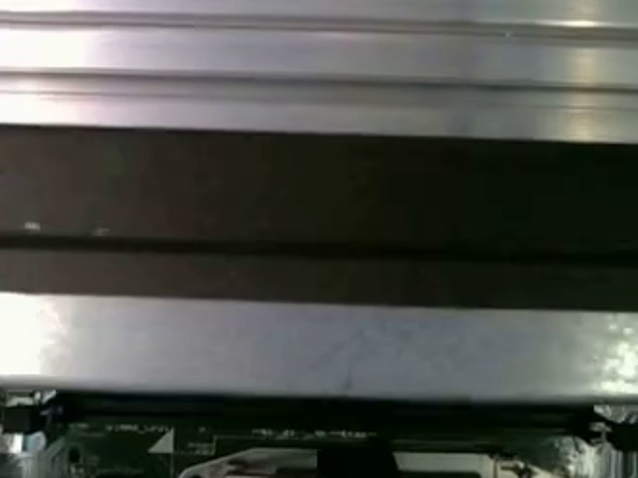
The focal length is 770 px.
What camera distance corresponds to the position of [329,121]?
23.9 centimetres

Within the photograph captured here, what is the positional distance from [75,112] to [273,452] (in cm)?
12.0

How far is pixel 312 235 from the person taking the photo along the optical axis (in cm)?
5.3

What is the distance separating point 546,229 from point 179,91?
0.199 m

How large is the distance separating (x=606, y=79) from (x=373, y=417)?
129 millimetres

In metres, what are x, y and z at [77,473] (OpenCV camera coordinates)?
(-0.063, 0.061, 0.202)

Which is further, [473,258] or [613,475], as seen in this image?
[613,475]

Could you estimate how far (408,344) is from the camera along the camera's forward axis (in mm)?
54

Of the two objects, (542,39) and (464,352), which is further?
(542,39)

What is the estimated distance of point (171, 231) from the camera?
0.173 feet

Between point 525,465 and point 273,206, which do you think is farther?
point 525,465

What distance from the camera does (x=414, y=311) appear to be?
54mm

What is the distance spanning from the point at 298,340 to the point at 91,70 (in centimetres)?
20.3

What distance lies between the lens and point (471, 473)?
0.201m

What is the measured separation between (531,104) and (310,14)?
7.5 centimetres

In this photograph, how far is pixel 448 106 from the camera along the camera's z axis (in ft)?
0.786

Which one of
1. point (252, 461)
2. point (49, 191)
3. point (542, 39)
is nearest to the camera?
point (49, 191)

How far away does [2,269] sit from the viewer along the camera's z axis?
0.053 m

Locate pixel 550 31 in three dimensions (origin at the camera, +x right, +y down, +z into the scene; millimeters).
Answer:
(73, -66, 237)

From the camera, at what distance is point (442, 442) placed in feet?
0.665

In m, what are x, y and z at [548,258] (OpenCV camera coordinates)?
(0.016, 0.001, 0.053)

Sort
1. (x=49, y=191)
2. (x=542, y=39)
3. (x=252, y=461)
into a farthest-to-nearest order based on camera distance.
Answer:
1. (x=542, y=39)
2. (x=252, y=461)
3. (x=49, y=191)

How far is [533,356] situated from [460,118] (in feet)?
0.637
